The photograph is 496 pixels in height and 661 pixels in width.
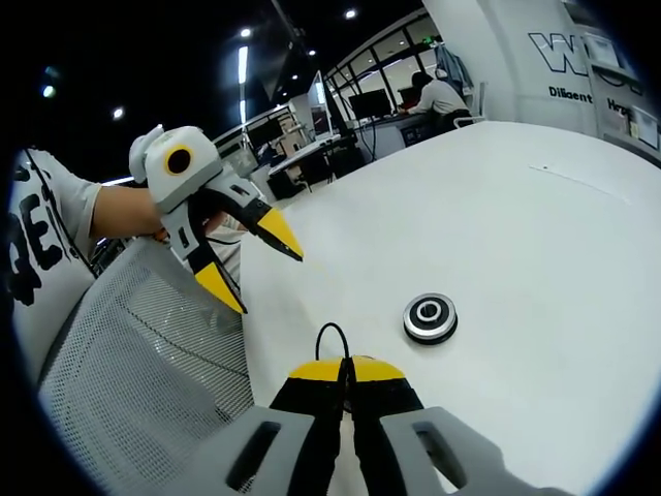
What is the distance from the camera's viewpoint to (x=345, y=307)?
0.22 metres

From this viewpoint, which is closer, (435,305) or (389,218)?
(435,305)

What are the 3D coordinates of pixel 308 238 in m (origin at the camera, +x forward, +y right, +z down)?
(0.382, -0.056, -0.027)

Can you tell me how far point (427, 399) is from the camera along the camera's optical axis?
116mm

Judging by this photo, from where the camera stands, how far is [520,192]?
0.808 feet

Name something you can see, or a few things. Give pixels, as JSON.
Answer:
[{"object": "thin black rubber ring", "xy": [331, 327]}]

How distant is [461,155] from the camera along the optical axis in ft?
1.48

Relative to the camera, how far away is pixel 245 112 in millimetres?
3745

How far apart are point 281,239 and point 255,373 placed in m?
0.14

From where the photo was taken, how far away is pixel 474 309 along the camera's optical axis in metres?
0.15

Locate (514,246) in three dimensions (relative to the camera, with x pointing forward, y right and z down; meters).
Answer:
(0.182, 0.190, -0.008)

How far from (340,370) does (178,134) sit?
21.2cm

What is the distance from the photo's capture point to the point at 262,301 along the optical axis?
0.28 metres

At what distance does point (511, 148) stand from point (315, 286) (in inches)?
23.20

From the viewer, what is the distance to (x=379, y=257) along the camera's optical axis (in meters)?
0.26

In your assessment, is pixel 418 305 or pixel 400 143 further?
pixel 400 143

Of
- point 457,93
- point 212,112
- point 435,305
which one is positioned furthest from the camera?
point 212,112

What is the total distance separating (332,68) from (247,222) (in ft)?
16.70
